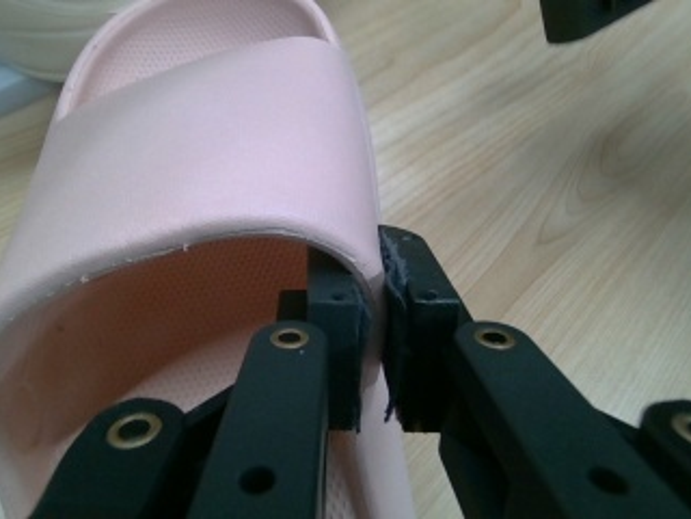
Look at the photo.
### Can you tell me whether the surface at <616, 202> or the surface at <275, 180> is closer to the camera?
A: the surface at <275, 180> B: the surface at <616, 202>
A

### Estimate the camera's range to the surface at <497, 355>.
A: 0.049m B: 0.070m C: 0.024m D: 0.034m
B

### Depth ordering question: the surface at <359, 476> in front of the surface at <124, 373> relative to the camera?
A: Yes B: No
A

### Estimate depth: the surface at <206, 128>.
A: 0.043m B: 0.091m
B

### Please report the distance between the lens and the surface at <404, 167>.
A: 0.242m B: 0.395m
A

